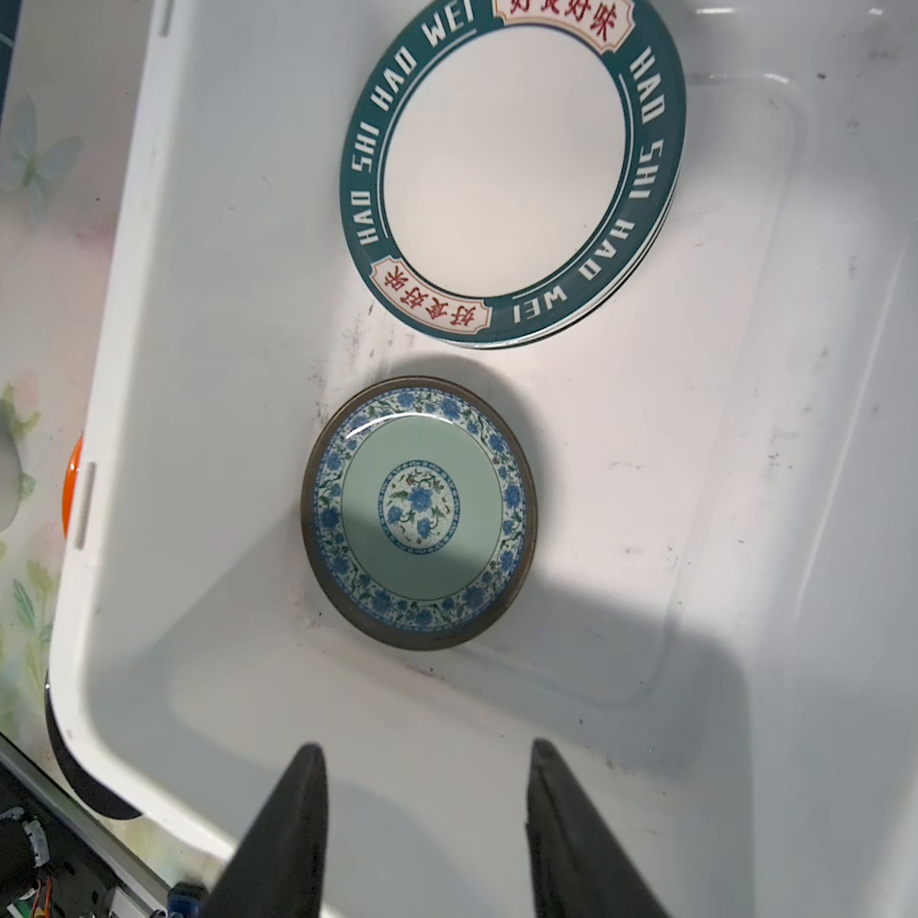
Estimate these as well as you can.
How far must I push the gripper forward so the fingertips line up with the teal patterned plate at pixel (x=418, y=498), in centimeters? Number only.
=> 22.4
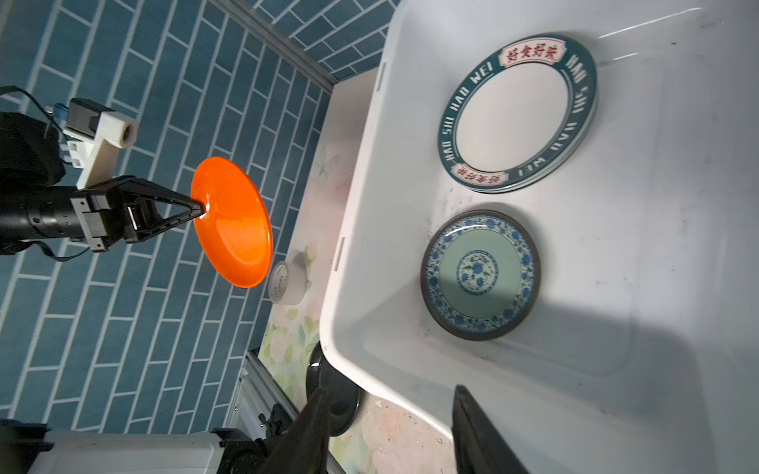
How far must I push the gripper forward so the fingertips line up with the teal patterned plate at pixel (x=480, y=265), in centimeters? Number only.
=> 23.1
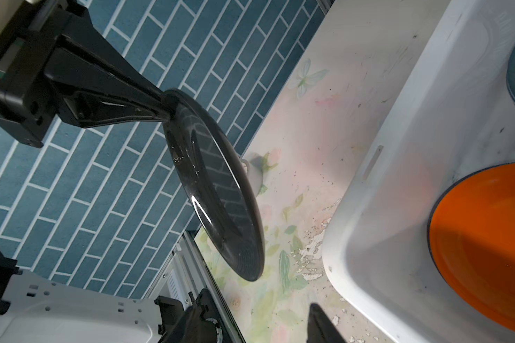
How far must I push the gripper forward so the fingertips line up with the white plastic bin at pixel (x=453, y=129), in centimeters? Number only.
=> 18.8
